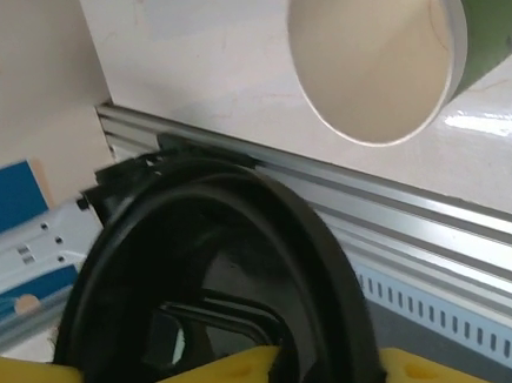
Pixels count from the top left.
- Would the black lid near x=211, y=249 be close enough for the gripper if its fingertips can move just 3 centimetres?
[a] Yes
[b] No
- [b]
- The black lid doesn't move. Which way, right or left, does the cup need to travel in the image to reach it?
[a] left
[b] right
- [a]
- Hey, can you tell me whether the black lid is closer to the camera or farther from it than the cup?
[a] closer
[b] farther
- [a]
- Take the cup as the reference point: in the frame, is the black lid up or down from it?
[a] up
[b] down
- [b]
